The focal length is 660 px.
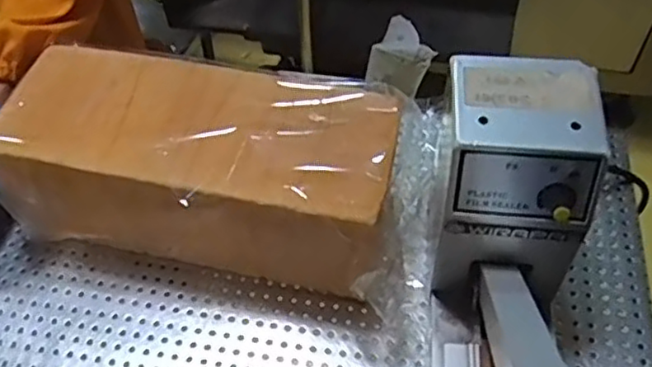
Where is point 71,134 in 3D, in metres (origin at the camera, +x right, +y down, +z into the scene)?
(-0.213, -0.041, 0.545)

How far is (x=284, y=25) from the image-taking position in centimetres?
170.8

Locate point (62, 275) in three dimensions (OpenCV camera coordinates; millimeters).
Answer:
(-249, 86, 617)

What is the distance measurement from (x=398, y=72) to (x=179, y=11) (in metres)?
0.55

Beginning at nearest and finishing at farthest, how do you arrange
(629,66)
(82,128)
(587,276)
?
(82,128) < (587,276) < (629,66)

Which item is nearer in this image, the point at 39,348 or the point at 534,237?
the point at 534,237

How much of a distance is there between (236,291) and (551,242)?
11.04 inches

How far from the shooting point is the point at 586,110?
46.2 centimetres

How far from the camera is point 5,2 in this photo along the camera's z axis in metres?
0.64

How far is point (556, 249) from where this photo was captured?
49.5 cm

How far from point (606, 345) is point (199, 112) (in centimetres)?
39.7

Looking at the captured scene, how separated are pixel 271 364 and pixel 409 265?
162mm

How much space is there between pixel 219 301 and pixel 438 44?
3.966 feet

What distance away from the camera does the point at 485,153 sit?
0.46 meters

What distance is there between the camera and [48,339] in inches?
22.84

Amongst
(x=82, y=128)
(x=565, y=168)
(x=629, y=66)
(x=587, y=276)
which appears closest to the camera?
(x=565, y=168)

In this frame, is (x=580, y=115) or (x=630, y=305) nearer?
(x=580, y=115)

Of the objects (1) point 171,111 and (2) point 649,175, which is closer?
(1) point 171,111

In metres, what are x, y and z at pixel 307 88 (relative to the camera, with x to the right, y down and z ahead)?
(-0.017, -0.083, 0.579)

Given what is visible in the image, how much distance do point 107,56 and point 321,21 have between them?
1.07m

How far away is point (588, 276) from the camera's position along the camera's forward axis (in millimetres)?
607

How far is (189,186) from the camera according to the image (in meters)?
0.52

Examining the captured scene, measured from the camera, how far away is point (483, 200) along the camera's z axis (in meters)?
0.48
